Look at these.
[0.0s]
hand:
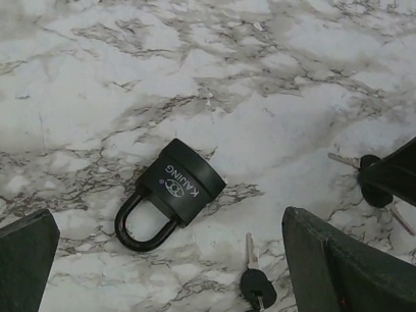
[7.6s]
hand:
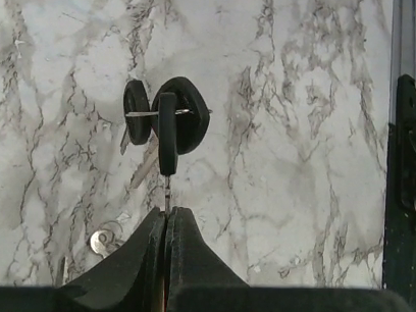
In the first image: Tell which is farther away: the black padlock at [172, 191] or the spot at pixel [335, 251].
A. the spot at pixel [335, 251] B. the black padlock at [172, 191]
B
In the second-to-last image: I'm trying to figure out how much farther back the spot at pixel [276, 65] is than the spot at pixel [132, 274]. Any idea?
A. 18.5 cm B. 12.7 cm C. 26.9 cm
B
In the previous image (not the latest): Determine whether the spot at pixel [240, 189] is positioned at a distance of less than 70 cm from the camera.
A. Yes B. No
A
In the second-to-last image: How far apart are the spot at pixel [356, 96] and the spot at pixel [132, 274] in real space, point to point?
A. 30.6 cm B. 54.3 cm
A
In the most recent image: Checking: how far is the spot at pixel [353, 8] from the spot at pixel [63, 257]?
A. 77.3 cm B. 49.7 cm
B
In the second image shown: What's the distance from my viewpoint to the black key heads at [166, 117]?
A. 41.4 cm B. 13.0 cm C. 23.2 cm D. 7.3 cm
B
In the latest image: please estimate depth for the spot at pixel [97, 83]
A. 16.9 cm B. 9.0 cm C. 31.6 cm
C
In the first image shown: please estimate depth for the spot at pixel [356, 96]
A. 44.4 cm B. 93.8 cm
A
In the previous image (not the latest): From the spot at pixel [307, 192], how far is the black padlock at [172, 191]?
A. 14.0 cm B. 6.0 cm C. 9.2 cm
A
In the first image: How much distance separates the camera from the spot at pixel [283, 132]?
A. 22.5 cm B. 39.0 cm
B
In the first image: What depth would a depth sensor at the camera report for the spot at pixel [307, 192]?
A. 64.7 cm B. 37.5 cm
B
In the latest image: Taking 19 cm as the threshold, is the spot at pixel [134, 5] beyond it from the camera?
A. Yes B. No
A
